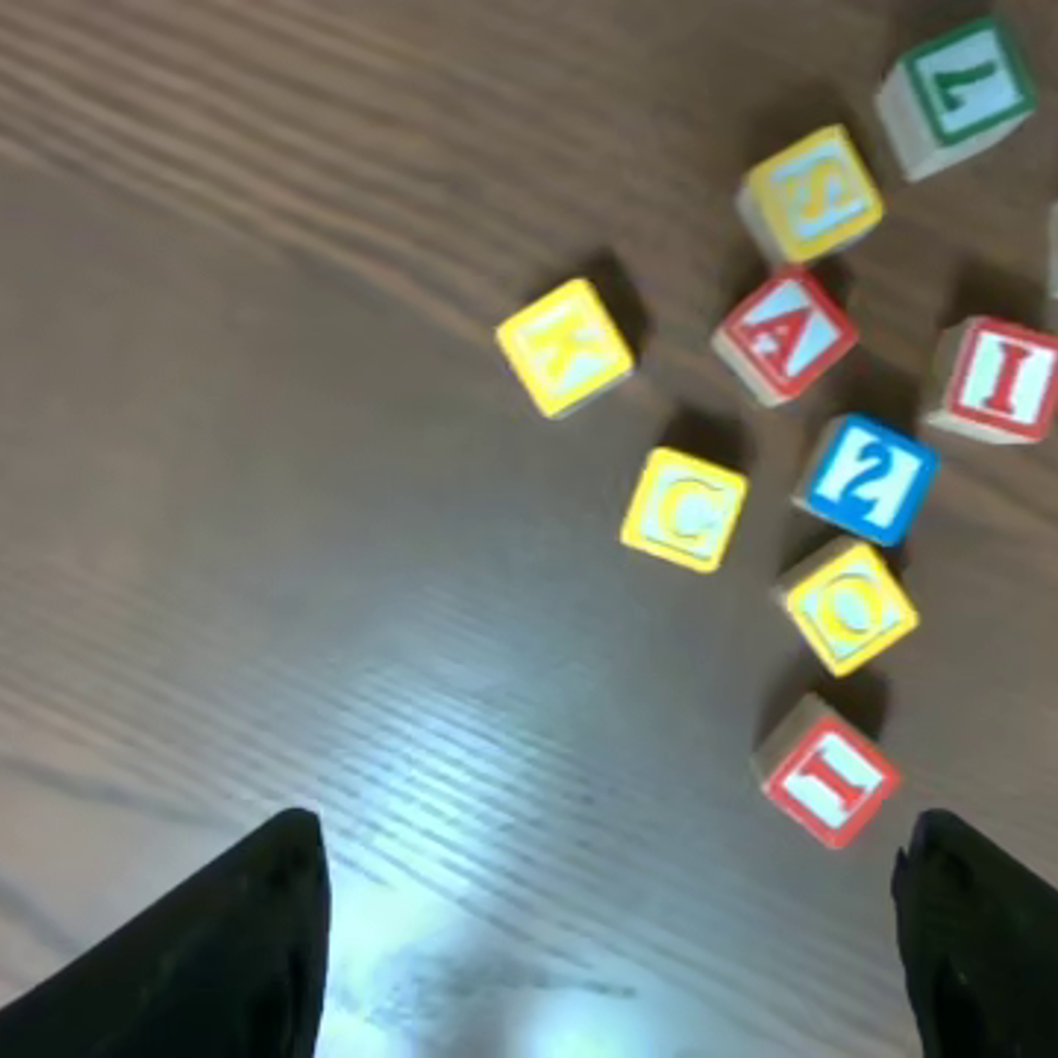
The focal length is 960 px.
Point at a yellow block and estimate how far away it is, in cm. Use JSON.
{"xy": [562, 348], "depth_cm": 27.5}
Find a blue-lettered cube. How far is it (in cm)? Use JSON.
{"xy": [871, 471], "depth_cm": 27.5}
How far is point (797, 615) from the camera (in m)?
0.28
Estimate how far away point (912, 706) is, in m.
0.31
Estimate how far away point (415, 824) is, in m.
0.32
